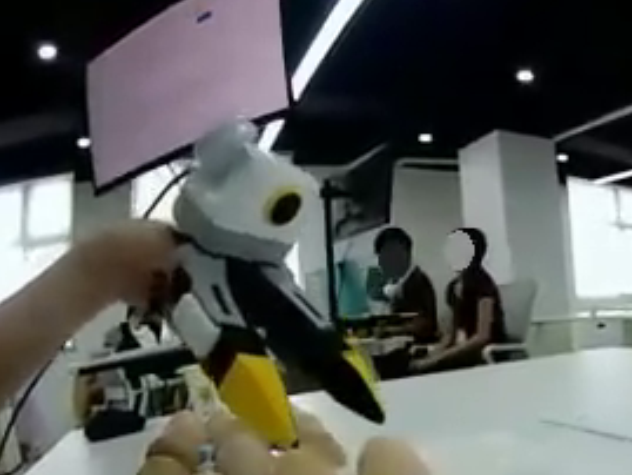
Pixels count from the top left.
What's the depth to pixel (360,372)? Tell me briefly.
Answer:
Measured from the camera, pixel (360,372) is 0.30 meters away.
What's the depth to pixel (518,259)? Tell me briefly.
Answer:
Measured from the camera, pixel (518,259) is 4.26 meters away.
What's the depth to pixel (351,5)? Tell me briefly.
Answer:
Measured from the camera, pixel (351,5) is 2.64 meters away.
